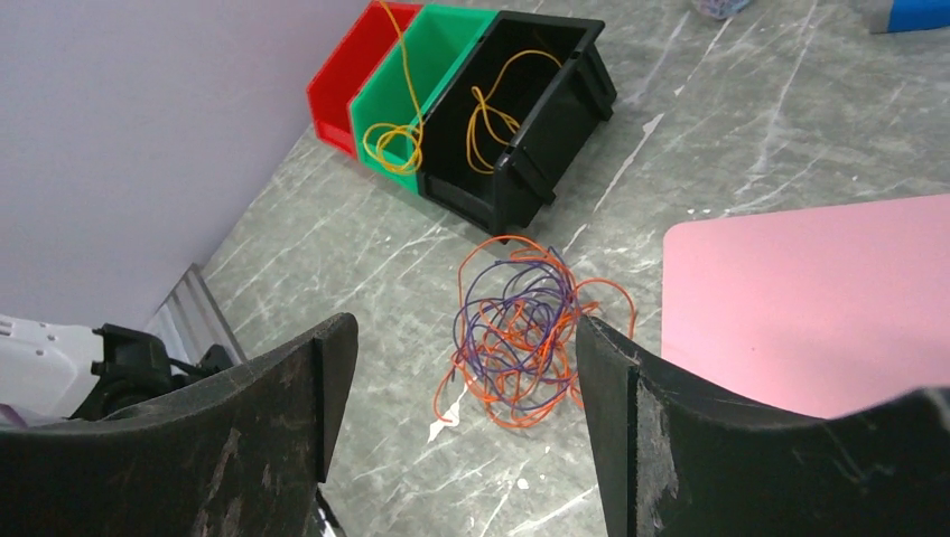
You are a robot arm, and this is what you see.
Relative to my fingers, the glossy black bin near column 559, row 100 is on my right.
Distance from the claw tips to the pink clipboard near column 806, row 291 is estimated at 244 mm.
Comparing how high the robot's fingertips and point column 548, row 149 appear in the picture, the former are lower.
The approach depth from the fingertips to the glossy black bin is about 259 mm.
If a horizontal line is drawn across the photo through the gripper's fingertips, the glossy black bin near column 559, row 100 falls above it.
